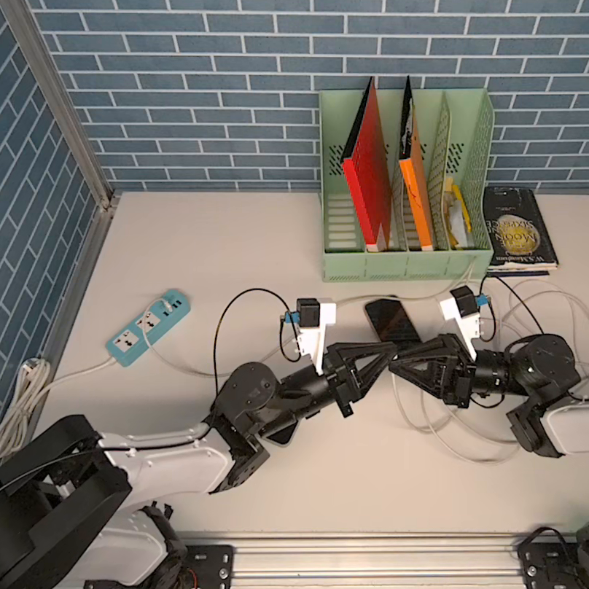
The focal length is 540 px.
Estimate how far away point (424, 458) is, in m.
0.83
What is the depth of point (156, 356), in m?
0.90
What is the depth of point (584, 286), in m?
1.08
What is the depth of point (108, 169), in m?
1.23
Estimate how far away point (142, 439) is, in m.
0.53
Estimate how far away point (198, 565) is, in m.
0.75
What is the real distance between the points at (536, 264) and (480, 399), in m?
0.43
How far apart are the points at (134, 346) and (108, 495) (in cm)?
54.2
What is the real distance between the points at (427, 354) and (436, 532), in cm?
29.7
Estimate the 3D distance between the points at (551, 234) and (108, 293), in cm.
92.8
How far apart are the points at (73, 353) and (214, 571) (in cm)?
46.3
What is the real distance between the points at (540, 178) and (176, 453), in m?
1.02
